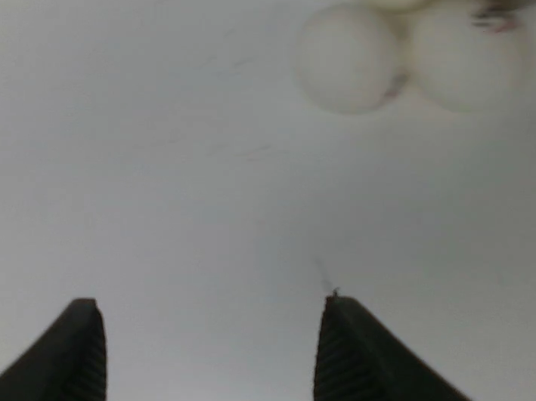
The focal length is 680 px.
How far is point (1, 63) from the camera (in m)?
0.31
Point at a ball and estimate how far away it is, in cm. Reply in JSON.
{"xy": [348, 51], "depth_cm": 24.0}
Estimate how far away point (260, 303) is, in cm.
25.3
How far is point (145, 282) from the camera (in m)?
0.26
